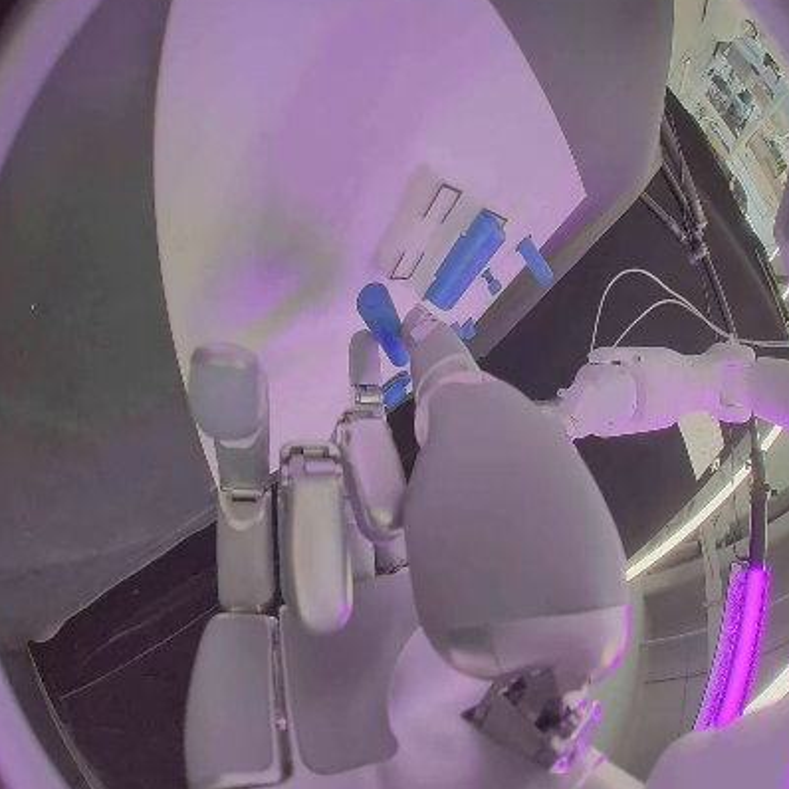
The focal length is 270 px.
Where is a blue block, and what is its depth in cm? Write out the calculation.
Position in the image: (470, 254)
Endpoints: (432, 303), (497, 220)
Size in pixels = √((497 - 432)² + (303 - 220)²) = 105 px
Actual size ≈ 5.9 cm
Depth = focal length · actual size / size in pixels = 270 · 5.9 / 105 = 15.2 cm
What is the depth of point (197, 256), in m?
0.068
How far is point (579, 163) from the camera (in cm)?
17.4
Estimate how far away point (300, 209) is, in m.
0.084
